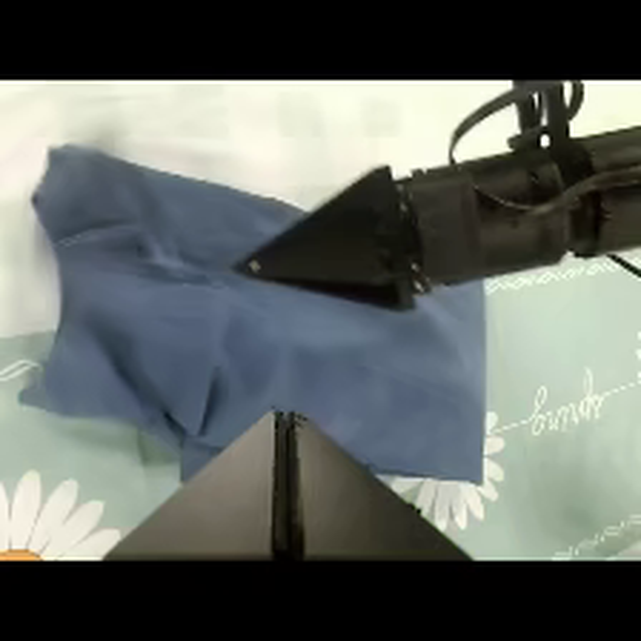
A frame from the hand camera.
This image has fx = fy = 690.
Prompt: Which is further off, the surface at (485, 164) or the surface at (64, 155)?
(A) the surface at (64, 155)
(B) the surface at (485, 164)
Response: A

Prompt: the camera and the surface at (58, 187) less than 30 inches apart?
(A) No
(B) Yes
Response: B

Prompt: Compute the depth of the surface at (516, 447) in camera coordinates.
(A) 22.0 inches
(B) 34.9 inches
Response: A

Prompt: The surface at (247, 253) or the surface at (330, 250), which one's closer?
(A) the surface at (330, 250)
(B) the surface at (247, 253)
Response: A

Prompt: Work out how far the surface at (187, 181) is from the camera's viewpoint.
(A) 17.8 inches
(B) 10.6 inches
Response: A

Prompt: Work out how far the surface at (516, 447) is from the surface at (247, 253).
(A) 3.5 inches
(B) 10.8 inches
(C) 18.9 inches
(D) 6.1 inches
Response: B

Prompt: Roughly how far is the surface at (485, 164) from the surface at (330, 250) in the actual scene?
(A) 1.6 inches
(B) 3.3 inches
Response: B

